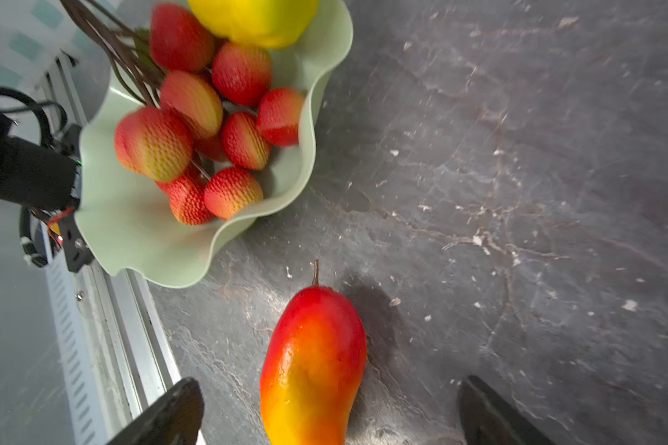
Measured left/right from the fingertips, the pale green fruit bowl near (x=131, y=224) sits 5.7 in left.
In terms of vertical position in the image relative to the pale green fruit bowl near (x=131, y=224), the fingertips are further down.
